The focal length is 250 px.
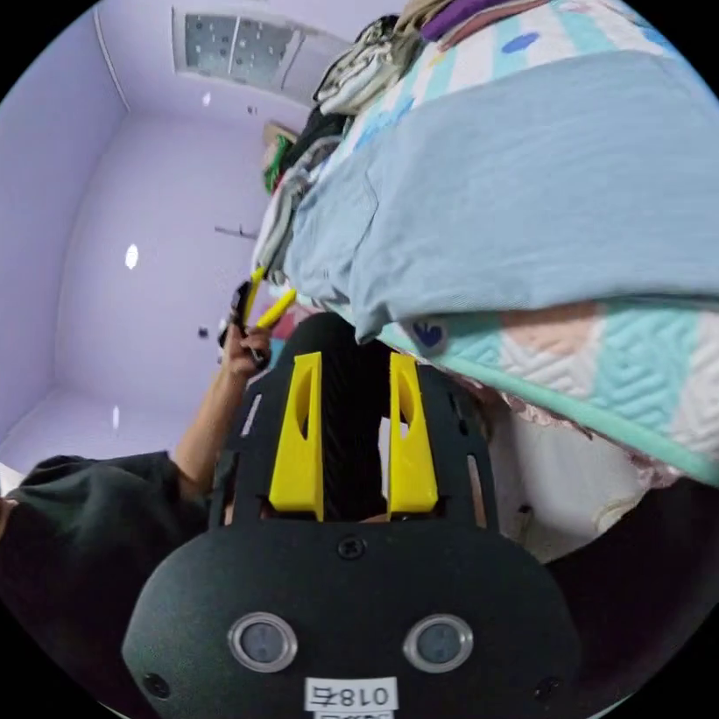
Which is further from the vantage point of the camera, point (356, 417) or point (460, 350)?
point (356, 417)

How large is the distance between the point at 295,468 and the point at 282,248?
77.4cm

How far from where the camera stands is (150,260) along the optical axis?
1.840 m

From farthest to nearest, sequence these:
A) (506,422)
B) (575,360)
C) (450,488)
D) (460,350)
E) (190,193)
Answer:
1. (190,193)
2. (506,422)
3. (460,350)
4. (575,360)
5. (450,488)

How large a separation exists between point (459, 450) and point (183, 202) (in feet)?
9.782

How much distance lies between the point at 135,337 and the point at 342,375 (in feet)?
9.340

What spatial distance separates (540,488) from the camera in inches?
17.92

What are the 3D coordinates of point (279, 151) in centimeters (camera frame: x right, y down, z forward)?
(-74.4, -197.7, 178.9)

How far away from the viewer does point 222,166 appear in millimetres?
1872

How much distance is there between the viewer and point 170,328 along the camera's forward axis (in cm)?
216.0

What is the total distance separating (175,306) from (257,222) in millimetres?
1246

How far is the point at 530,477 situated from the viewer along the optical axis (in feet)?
1.617

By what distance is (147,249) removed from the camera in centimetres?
179.0

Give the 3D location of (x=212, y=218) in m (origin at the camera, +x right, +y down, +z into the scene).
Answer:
(-1.495, -1.443, 2.027)

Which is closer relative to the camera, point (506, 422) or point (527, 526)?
point (527, 526)

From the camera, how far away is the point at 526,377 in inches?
6.49

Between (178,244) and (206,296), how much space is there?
62.9 cm

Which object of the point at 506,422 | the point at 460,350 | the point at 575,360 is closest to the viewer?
the point at 575,360

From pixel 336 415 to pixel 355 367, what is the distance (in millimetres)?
89

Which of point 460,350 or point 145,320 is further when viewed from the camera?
point 145,320

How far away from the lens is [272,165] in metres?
1.824

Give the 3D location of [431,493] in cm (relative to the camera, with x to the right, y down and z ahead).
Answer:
(2.0, 3.7, 6.2)

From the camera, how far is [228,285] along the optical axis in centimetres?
233.9
